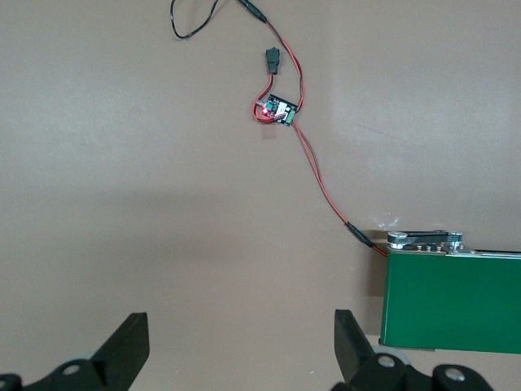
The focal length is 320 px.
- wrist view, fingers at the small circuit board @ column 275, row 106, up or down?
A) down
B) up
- B)
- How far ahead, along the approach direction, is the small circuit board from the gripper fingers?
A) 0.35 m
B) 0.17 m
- A)
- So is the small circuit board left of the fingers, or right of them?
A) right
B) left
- A)
